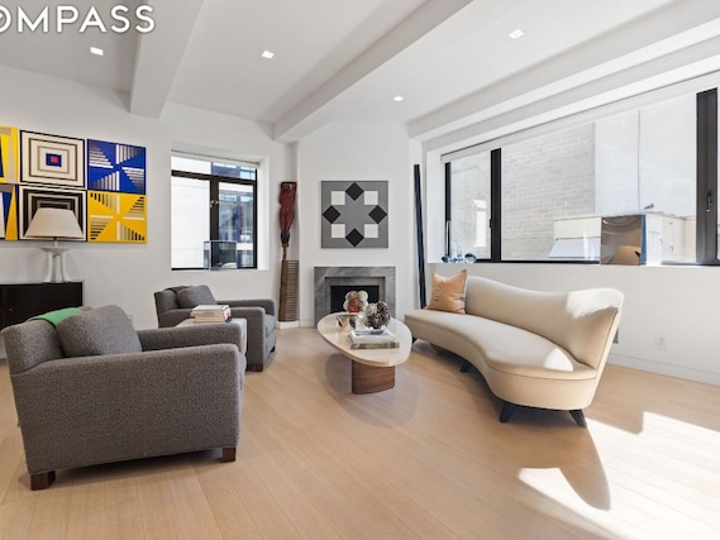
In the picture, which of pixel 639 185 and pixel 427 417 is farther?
pixel 639 185

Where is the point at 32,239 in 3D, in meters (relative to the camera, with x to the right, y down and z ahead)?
(-3.48, -0.32, 3.99)

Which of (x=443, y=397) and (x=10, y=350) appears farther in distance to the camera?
(x=443, y=397)

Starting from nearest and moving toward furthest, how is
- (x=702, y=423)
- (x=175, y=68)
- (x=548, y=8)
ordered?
(x=702, y=423), (x=548, y=8), (x=175, y=68)

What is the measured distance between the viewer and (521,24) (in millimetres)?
3209

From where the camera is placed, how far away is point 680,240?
359 cm

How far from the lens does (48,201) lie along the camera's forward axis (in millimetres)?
4061

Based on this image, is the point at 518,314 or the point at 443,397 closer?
the point at 443,397

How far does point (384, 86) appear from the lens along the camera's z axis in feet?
13.4

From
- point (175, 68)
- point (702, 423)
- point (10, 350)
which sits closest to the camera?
point (10, 350)

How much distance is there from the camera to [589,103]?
3965mm

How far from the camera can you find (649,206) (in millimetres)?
3831

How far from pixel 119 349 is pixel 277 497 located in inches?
43.0

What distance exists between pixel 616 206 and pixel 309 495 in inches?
164

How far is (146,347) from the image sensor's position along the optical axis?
7.64 feet

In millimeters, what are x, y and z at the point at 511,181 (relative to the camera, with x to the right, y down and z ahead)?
(2026, -1185, 5180)

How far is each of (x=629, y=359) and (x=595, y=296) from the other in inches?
60.3

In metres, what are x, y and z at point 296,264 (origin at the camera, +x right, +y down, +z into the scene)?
(-0.94, -0.07, 5.66)

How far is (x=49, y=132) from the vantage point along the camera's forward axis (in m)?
4.09

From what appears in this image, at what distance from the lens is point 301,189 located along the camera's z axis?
5.67m

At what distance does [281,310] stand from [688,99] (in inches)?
201

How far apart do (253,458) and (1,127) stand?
4.37 meters

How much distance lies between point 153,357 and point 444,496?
1.46 meters
